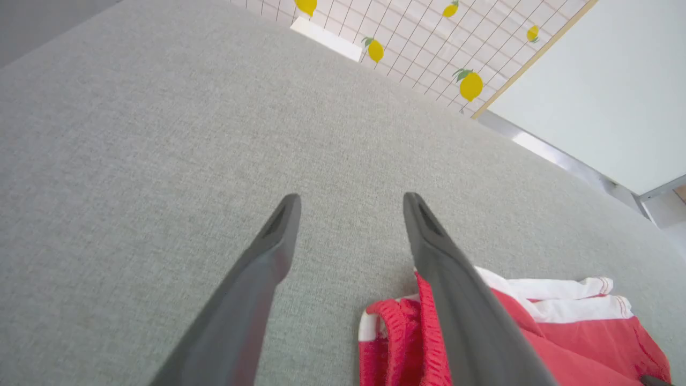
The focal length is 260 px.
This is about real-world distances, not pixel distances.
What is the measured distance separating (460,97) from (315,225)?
873mm

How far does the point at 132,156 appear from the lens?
18.5cm

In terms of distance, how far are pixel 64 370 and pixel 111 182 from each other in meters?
0.109

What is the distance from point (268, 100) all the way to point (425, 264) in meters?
0.225

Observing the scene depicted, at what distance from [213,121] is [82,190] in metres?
0.100

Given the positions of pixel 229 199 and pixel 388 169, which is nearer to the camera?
pixel 229 199

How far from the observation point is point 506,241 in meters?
0.271

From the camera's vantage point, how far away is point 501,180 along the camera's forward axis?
0.330 metres

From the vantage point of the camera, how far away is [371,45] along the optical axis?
81.5 centimetres

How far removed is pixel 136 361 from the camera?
13.3 centimetres

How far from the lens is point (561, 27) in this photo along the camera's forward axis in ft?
2.213

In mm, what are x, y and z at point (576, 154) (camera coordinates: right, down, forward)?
(1102, -135, 1188)

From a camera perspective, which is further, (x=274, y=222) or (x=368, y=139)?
(x=368, y=139)

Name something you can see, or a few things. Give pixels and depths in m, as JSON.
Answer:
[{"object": "garment", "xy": [563, 332], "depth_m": 0.231}]

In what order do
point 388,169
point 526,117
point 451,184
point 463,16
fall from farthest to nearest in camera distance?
point 526,117
point 463,16
point 451,184
point 388,169

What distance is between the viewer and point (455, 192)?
281 millimetres

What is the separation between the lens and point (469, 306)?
2.41 inches

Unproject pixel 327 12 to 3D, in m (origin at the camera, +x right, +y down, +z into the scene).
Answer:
(-0.042, -0.505, 0.765)
